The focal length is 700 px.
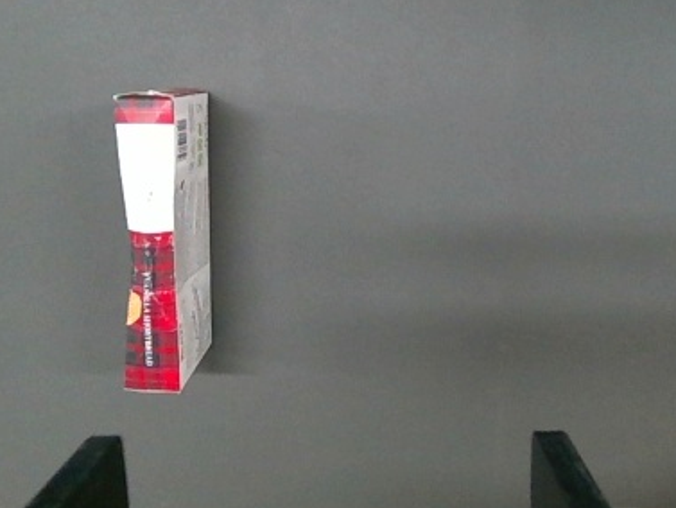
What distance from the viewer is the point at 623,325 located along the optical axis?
21.60 inches

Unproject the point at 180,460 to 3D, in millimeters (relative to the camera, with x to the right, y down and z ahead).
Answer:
(-130, 170, 592)

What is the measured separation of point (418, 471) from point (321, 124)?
0.30m

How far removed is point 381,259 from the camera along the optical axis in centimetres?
54.4

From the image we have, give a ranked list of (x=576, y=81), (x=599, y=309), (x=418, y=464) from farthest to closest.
(x=418, y=464)
(x=599, y=309)
(x=576, y=81)

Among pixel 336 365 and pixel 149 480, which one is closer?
pixel 336 365

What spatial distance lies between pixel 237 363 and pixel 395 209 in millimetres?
178

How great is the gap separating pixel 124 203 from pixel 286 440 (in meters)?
0.23

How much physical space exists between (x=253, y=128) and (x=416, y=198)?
134 mm

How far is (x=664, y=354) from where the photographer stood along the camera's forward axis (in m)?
0.55

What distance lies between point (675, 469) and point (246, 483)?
14.14 inches

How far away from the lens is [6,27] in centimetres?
51.1

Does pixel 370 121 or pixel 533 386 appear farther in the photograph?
pixel 533 386

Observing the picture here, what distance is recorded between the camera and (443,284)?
1.792ft

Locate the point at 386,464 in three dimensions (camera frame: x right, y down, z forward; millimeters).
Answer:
(41, 173, 585)

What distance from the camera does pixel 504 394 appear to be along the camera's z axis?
0.57 meters

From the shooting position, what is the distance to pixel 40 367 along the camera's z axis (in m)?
0.57

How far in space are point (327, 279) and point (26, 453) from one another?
0.29 metres

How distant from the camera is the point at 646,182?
0.52 m

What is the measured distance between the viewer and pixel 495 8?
49.4cm

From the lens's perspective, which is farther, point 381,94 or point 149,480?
point 149,480

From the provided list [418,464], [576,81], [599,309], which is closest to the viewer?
[576,81]

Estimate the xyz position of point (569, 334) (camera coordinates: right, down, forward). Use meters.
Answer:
(0.186, 0.064, 0.552)
